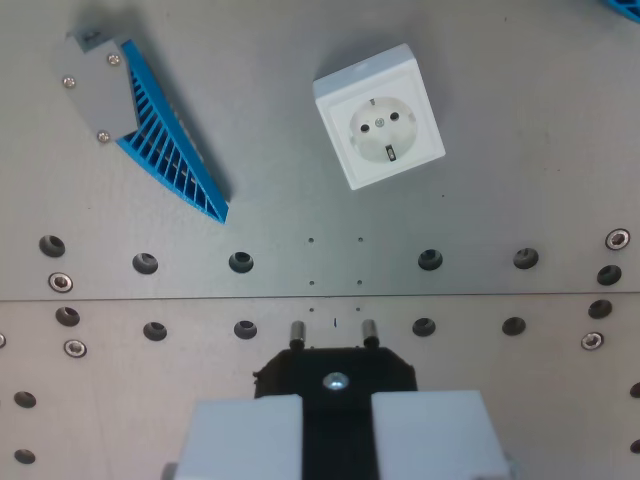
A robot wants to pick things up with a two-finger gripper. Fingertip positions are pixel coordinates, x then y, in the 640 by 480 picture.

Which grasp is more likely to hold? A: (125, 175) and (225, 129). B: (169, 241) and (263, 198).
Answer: A

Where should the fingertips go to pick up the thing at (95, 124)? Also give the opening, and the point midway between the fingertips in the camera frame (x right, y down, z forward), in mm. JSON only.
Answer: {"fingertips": [[110, 148], [193, 111]], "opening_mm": 61, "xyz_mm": [-111, -74, 390]}

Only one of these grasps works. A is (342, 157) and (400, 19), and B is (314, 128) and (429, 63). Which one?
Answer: B

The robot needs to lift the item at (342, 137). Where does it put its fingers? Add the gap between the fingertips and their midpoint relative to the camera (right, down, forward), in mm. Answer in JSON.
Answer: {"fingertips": [[315, 138], [441, 88]], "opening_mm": 83, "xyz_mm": [34, -82, 379]}

